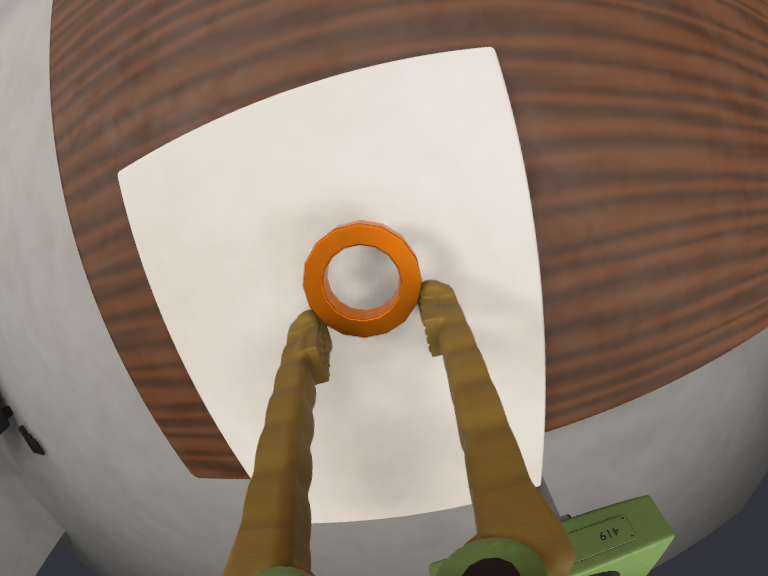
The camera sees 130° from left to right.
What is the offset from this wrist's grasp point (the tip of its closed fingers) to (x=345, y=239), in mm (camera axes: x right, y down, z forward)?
(-12, -38, -21)

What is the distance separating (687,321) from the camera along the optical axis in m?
0.231

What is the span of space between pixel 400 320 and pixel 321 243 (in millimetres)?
53

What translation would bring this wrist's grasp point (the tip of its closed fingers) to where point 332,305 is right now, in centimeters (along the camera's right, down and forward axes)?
(-1.9, -0.8, -1.0)

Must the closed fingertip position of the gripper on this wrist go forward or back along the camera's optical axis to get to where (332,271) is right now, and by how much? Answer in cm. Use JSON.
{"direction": "forward", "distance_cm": 3.8}

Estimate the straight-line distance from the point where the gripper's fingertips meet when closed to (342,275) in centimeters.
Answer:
5.0

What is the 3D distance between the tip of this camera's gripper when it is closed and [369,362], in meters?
0.068

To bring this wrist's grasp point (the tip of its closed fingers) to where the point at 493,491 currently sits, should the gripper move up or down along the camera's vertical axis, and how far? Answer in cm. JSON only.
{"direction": "down", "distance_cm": 2.3}

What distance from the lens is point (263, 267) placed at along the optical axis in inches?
8.30

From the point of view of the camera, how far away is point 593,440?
1504 millimetres

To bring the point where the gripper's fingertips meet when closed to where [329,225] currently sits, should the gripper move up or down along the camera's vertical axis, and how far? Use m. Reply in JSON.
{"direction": "up", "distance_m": 0.054}

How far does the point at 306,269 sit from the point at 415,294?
0.053m

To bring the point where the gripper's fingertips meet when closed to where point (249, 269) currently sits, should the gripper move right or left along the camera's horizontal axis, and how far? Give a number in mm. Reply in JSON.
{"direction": "left", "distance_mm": 83}

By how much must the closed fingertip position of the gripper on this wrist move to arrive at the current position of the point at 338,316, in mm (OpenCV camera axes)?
(-17, -2, -9)

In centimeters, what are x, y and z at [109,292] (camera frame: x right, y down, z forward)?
(-24.4, 0.4, 23.2)

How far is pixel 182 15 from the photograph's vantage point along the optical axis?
0.533 ft

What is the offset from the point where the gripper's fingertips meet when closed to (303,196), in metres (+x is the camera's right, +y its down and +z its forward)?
(-0.043, -0.071, 0.024)

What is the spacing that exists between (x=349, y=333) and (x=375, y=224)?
0.055 metres

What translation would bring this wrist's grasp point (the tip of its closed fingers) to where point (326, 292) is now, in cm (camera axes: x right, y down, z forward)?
(-2.2, -1.4, -1.0)

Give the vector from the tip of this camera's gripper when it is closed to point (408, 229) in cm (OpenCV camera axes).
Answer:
(2.0, -5.1, 2.9)
